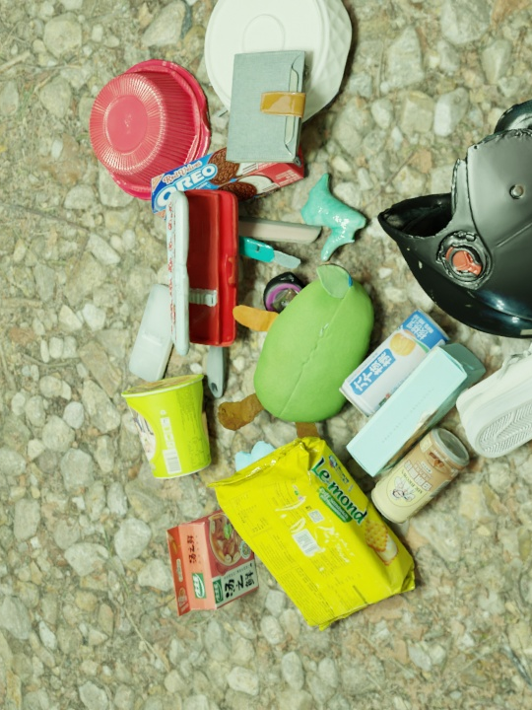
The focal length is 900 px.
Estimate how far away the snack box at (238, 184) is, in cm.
116.9
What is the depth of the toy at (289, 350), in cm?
111.1
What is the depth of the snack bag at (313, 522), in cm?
109.0
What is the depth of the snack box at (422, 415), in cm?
105.8
